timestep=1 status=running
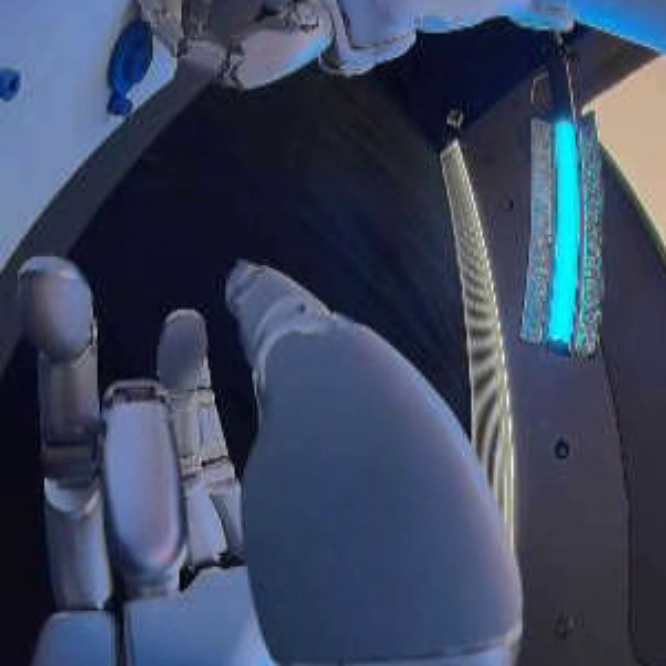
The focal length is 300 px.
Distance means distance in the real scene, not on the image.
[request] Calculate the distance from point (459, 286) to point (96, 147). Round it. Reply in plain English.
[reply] The 3D distance between point (459, 286) and point (96, 147) comes to 8 feet.
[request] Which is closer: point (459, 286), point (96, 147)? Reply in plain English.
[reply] Weighing point (459, 286) against point (96, 147) for camera distance, the nearer is point (96, 147).
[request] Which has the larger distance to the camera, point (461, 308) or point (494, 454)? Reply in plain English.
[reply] Checking point (461, 308) against point (494, 454), the farther from the camera turns out to be point (461, 308).
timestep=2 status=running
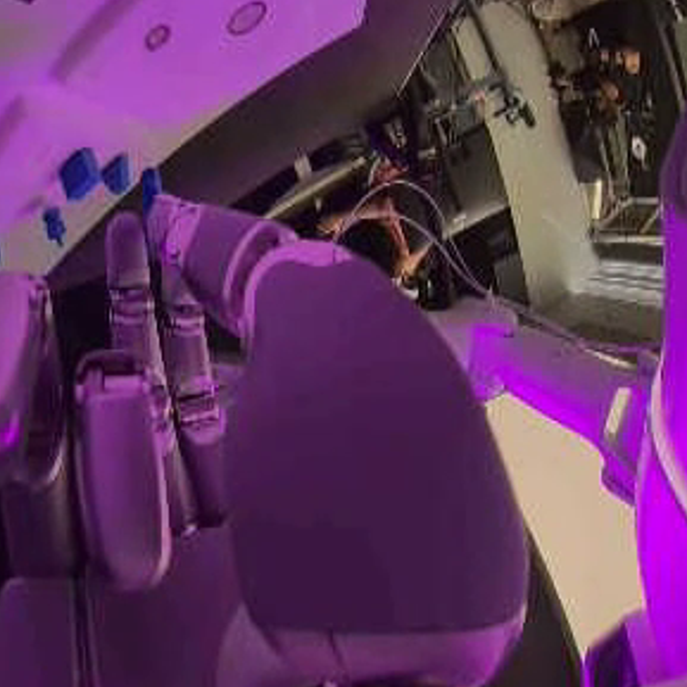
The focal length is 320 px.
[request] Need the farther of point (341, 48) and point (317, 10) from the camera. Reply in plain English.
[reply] Between point (317, 10) and point (341, 48), the one that lies farther from the camera is point (341, 48).
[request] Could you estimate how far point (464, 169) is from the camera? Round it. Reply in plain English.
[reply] The range from the camera to point (464, 169) is 4 feet.
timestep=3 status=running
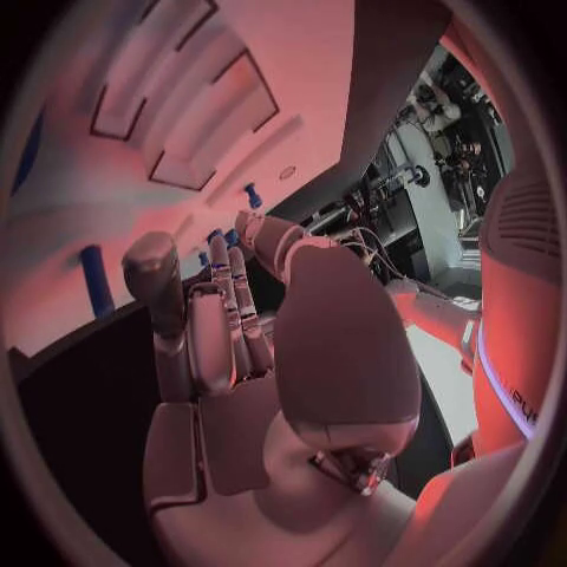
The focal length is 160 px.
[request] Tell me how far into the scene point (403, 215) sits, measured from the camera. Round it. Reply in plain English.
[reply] Relative to the camera, point (403, 215) sits at a depth of 4 feet.
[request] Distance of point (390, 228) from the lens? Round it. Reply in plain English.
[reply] In camera coordinates, point (390, 228) has a depth of 4 feet.
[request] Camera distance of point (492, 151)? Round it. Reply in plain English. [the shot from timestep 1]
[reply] The camera depth at point (492, 151) is 8 feet.
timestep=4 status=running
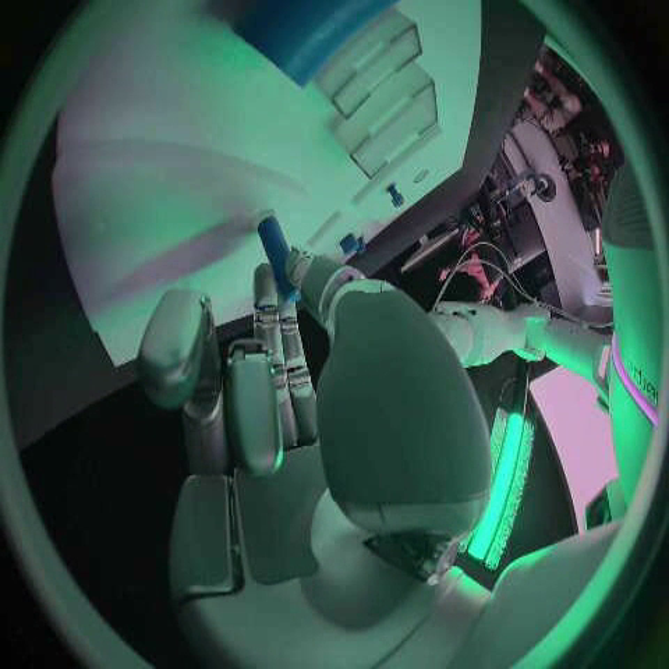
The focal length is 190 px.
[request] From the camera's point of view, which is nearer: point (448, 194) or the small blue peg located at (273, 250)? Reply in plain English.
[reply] Between point (448, 194) and the small blue peg located at (273, 250), the one that comes first in depth is the small blue peg located at (273, 250).
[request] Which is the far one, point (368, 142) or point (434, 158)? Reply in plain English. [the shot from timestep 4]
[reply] Comparing point (368, 142) with point (434, 158), the object at greater depth is point (434, 158).
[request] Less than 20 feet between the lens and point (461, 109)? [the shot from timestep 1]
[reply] yes
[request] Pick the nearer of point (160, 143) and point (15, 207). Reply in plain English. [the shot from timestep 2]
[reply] Comparing point (160, 143) with point (15, 207), the nearer to the camera is point (15, 207).
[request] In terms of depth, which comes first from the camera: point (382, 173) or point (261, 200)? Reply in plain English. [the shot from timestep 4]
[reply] Comparing how far point (382, 173) and point (261, 200) are from the camera, the nearer is point (261, 200).
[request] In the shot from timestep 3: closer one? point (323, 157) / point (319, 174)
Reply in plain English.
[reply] Of point (323, 157) and point (319, 174), the one in front from the camera's view is point (323, 157).
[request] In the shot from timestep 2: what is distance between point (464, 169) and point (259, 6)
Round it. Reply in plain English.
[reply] Between point (464, 169) and point (259, 6), the distance is 5 feet.
